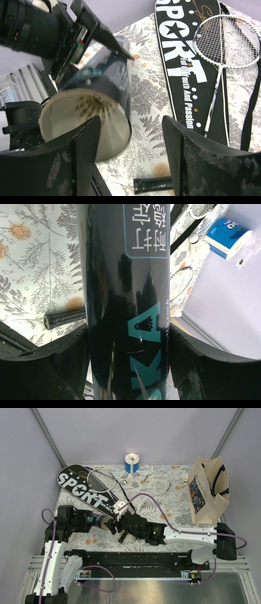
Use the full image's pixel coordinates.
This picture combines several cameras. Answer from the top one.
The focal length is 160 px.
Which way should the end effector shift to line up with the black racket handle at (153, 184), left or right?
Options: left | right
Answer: right
